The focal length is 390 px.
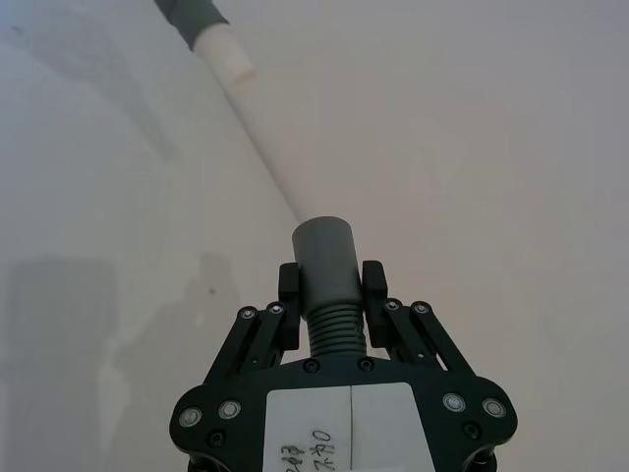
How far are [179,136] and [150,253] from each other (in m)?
0.124

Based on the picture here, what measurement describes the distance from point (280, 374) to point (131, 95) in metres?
0.315

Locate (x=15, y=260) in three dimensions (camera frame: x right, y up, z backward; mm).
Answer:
(-175, -14, -226)

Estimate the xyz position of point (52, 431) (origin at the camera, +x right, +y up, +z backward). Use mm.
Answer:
(-135, -102, -200)

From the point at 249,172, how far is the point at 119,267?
0.161m

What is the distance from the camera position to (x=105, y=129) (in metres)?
0.304

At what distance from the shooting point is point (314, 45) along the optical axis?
429 millimetres

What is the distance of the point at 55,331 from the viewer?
0.221 meters

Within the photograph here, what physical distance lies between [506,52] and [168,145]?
351 mm

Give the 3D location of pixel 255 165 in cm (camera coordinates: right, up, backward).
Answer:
(-5.7, 7.1, -38.9)

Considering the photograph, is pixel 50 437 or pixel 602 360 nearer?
pixel 50 437

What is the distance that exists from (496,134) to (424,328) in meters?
0.312

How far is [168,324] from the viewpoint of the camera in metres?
0.262

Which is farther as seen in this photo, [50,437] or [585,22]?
[585,22]

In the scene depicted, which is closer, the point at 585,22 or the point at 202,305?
the point at 202,305

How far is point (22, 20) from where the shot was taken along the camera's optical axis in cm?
30.1

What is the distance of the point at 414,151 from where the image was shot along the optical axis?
39.7 cm

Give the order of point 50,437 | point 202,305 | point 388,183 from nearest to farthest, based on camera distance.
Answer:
point 50,437 → point 202,305 → point 388,183

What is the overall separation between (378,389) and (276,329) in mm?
47

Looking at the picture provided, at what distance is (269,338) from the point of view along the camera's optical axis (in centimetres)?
13.9

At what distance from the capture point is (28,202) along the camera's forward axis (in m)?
0.245

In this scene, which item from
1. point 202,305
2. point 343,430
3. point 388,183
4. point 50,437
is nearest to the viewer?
point 343,430

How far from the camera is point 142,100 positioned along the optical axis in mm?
342
